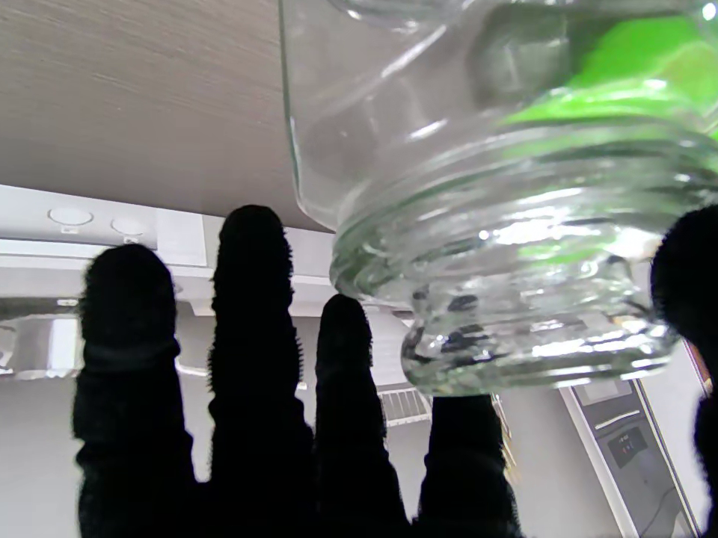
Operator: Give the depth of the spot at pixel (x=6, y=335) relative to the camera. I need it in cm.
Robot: I'd estimate 25.0 centimeters.
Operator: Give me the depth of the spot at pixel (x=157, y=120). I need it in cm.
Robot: I'd say 25.0 centimeters.
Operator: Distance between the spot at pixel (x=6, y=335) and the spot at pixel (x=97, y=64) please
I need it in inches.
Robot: My estimate is 7.3 inches.
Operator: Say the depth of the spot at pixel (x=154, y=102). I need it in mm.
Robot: Approximately 234 millimeters.
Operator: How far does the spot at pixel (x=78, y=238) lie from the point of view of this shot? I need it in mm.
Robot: The spot at pixel (x=78, y=238) sits about 310 millimeters away.
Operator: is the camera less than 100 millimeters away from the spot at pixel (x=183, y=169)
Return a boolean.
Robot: false
